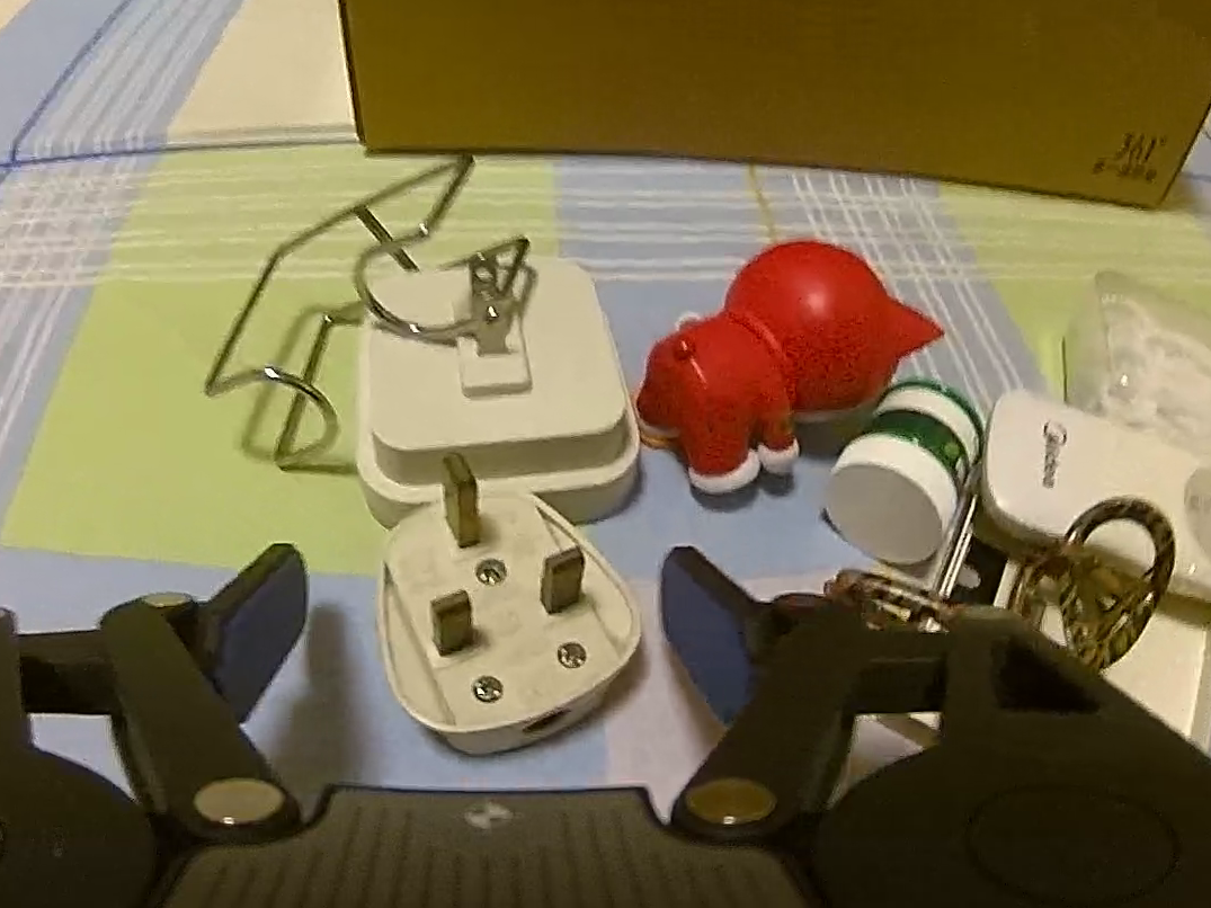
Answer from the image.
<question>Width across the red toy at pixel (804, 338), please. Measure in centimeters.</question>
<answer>3.6</answer>
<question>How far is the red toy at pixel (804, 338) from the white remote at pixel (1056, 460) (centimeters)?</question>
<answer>7.3</answer>
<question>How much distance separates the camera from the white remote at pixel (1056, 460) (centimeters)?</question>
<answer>16.8</answer>
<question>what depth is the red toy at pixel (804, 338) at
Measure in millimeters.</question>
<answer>182</answer>
